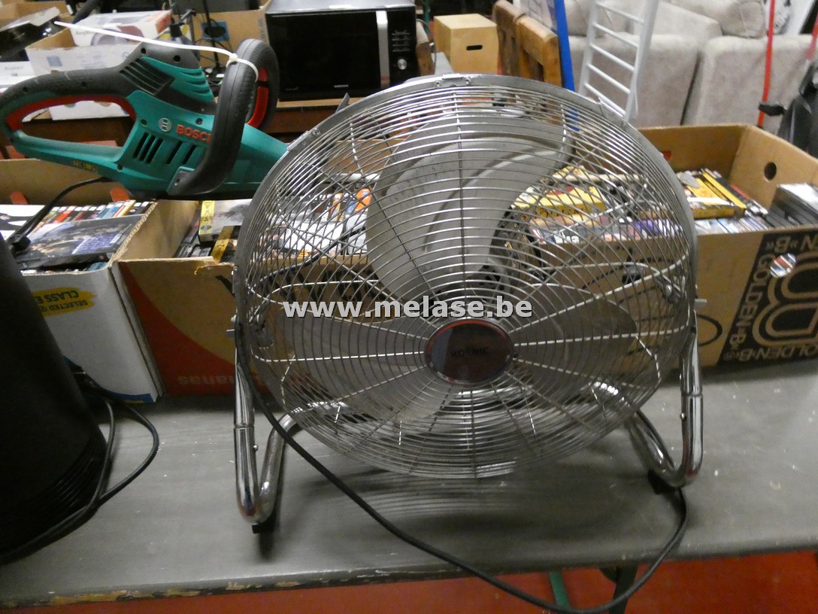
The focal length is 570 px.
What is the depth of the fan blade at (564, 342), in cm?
66.9
